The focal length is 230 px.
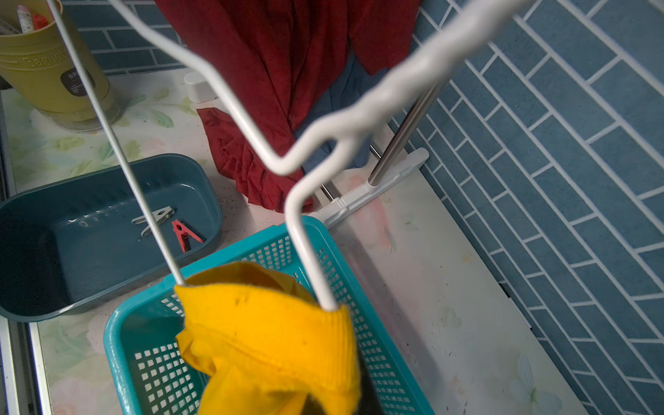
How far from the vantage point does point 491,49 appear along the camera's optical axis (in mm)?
390

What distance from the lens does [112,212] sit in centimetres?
36.9

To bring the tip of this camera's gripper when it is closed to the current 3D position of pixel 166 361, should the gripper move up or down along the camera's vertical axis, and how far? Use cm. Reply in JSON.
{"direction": "down", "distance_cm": 11.3}

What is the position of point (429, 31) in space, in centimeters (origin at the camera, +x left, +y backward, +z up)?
(-18.7, -46.5, 34.1)

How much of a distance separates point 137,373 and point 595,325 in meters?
0.669

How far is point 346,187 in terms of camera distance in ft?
1.641

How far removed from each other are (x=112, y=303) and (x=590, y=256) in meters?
0.728

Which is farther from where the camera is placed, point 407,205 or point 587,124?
point 407,205

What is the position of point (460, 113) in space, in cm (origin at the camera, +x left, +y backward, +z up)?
(-25.3, -47.0, 19.2)

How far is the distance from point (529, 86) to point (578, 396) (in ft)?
1.815

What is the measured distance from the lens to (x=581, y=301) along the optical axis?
405mm

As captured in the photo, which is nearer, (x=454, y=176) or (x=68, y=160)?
(x=68, y=160)

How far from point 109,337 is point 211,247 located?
0.145 m

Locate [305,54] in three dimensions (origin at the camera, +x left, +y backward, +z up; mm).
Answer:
(49, -376, 242)

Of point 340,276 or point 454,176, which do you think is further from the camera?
point 454,176

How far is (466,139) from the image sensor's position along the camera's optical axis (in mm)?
479

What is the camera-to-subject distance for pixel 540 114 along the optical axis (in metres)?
0.367

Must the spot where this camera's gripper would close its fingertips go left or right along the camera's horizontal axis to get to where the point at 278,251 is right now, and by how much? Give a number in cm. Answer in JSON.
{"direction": "left", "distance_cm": 8.4}

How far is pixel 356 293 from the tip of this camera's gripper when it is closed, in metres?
0.221

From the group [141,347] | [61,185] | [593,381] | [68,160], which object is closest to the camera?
[141,347]

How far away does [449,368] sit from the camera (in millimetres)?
412

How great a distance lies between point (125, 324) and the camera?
0.242m

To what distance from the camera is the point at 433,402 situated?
1.258 feet

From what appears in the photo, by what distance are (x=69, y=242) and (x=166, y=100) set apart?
293 mm

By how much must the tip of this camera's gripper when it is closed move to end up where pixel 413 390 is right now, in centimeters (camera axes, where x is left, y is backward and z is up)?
(-9.4, -18.9, -14.9)

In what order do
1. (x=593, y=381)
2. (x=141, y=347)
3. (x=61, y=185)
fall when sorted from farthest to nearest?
(x=593, y=381) → (x=61, y=185) → (x=141, y=347)

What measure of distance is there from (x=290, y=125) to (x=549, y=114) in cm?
42.4
